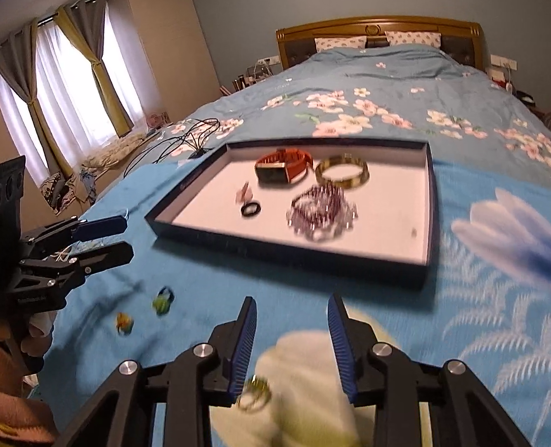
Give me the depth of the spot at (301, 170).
30.2 cm from the camera.
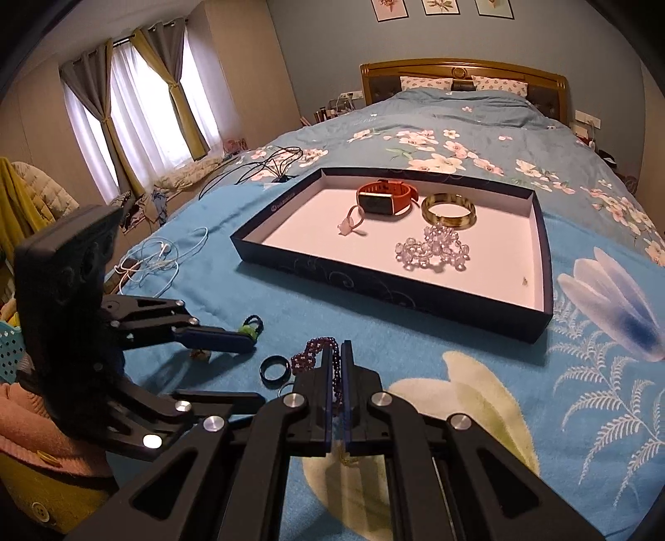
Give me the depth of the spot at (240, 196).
43.1 cm from the camera.
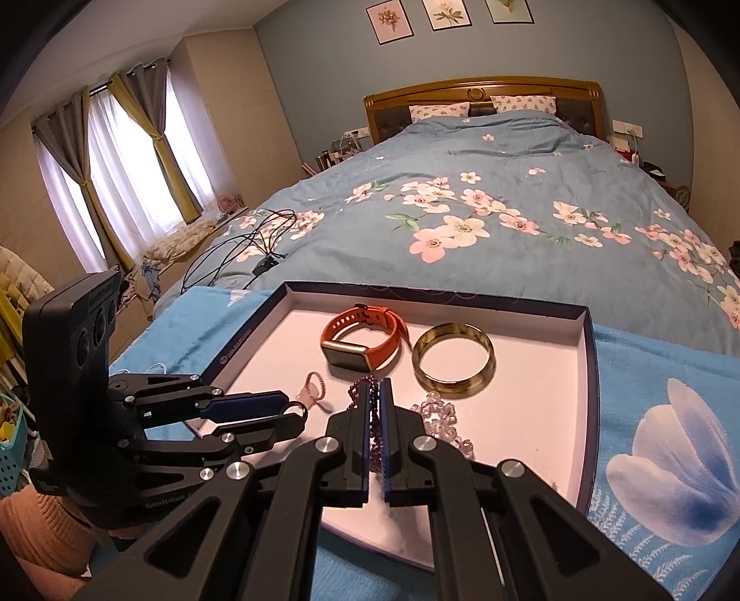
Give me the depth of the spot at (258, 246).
79.7 cm from the camera.
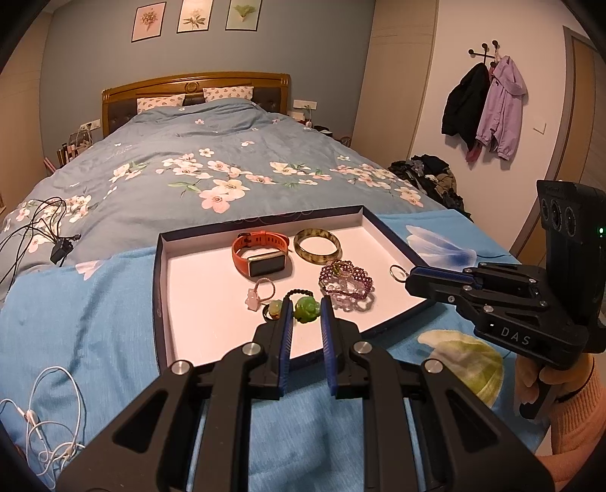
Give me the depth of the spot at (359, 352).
7.7 cm from the camera.
